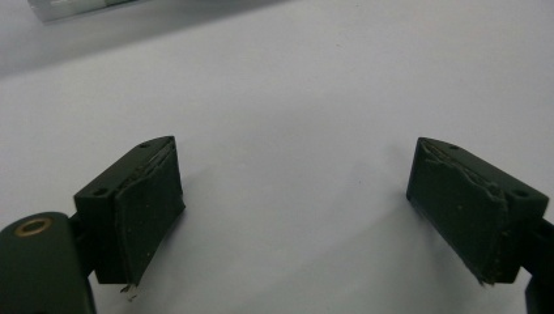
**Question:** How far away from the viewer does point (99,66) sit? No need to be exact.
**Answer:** 14 cm

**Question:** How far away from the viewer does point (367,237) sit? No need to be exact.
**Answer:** 10 cm

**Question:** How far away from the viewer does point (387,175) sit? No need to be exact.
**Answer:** 11 cm

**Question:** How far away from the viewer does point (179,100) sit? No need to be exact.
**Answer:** 13 cm

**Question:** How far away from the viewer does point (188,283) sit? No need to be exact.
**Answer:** 9 cm

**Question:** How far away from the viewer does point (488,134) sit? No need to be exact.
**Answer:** 12 cm

